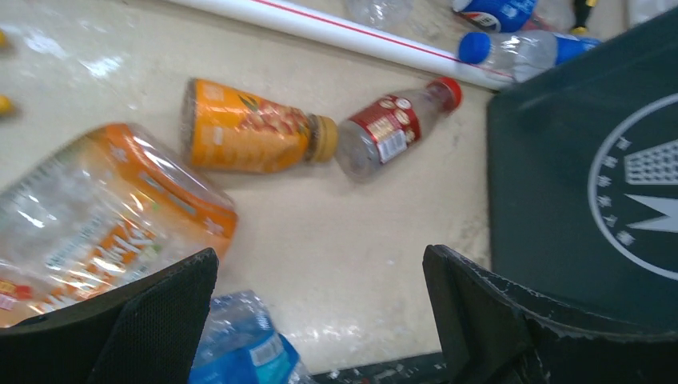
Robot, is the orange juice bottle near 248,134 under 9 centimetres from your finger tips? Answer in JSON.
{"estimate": false}
